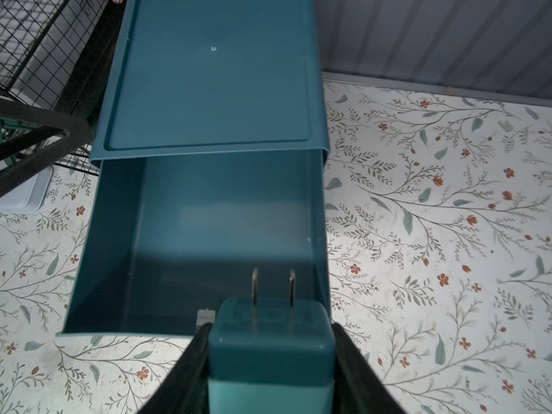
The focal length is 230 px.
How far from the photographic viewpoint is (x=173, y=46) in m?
0.209

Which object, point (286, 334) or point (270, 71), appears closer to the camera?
point (286, 334)

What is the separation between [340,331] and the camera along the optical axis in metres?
0.089

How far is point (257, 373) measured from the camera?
0.067 m

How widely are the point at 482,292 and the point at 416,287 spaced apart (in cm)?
9.4

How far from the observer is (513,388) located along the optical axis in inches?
12.11

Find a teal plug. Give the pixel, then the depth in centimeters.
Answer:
[270, 357], 6.7 centimeters

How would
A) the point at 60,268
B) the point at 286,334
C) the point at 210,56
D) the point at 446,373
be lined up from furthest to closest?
the point at 60,268
the point at 446,373
the point at 210,56
the point at 286,334

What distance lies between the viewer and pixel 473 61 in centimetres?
40.9

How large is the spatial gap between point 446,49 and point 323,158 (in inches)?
15.76

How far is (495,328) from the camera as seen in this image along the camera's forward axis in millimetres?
327

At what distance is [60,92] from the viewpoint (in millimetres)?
276

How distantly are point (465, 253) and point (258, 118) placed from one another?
0.375m

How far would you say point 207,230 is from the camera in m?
0.224

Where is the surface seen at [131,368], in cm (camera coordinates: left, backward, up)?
(20.8, -33.7, -21.7)

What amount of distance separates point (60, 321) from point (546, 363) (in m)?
0.697

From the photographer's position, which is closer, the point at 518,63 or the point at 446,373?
the point at 446,373

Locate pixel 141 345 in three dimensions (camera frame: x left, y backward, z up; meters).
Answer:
(0.198, -0.345, -0.191)
